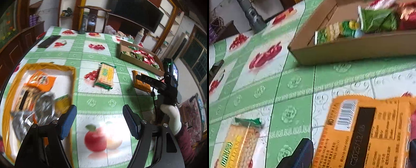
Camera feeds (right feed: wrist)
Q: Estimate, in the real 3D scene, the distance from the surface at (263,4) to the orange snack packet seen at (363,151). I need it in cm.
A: roughly 155.6 centimetres
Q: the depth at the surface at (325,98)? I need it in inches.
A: roughly 7.0 inches
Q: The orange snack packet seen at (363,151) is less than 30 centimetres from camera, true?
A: yes
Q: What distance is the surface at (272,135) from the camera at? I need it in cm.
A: roughly 18.1 centimetres
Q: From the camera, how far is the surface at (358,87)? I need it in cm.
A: roughly 16.8 centimetres
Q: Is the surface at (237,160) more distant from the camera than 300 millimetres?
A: no
